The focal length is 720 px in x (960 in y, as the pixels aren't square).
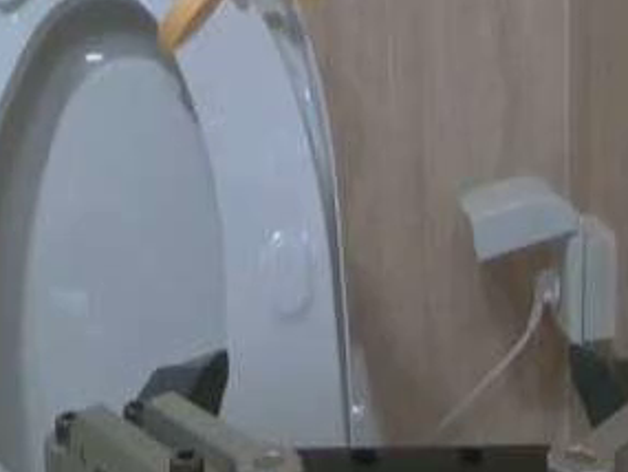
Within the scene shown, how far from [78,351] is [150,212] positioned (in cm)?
10.4

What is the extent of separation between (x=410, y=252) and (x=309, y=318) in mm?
405

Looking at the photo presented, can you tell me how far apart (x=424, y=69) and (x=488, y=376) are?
30.7 centimetres

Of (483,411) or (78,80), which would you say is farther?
(483,411)

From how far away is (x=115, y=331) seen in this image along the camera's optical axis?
616 millimetres

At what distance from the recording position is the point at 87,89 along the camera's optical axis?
61.4 centimetres

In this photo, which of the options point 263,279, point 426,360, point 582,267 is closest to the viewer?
point 263,279

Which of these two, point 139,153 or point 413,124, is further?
point 413,124

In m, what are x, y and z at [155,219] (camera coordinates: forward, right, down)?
(0.612, -0.132, -0.012)

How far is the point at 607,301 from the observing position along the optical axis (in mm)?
748

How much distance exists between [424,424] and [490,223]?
0.853ft

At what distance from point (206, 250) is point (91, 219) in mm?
99

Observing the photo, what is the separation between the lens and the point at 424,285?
92.3cm

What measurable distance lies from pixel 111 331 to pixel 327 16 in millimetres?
408

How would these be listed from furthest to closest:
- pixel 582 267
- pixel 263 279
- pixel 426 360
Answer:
pixel 426 360 > pixel 582 267 > pixel 263 279

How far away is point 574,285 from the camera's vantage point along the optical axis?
0.76 meters

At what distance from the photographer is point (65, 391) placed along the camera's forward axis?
2.014 ft

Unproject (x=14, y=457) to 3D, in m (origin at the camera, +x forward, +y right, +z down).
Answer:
(0.596, -0.235, 0.129)

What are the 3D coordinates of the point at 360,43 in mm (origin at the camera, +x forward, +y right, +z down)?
(880, 58, -182)

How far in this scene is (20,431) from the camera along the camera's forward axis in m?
0.60

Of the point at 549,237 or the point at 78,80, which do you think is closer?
the point at 78,80

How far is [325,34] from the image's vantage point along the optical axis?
874 millimetres

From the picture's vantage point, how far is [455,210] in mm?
909
